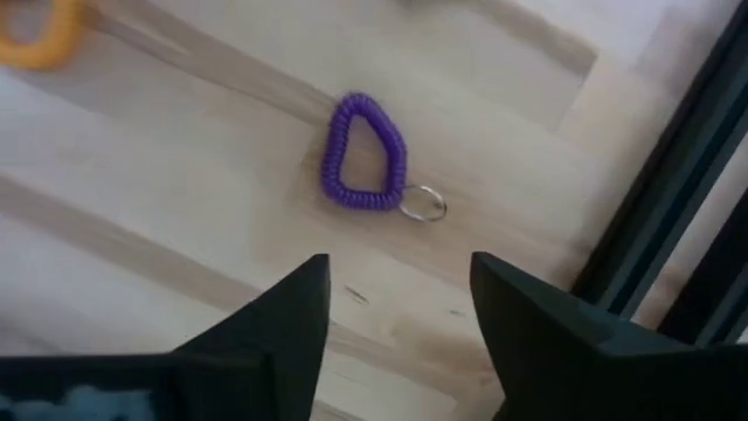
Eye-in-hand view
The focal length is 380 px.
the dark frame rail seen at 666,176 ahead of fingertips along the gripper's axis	7.6 cm
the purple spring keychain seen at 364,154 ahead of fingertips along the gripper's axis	8.4 cm
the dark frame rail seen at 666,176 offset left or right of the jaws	12.8 cm right
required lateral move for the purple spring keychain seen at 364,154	Left
